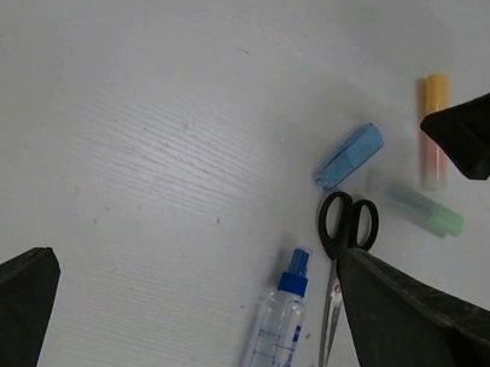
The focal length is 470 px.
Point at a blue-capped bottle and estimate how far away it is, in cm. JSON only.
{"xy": [269, 353], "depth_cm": 36.9}
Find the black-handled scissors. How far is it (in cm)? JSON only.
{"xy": [345, 238], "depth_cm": 42.7}
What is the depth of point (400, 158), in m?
0.467
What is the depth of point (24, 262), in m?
0.127
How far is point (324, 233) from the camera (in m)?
0.418
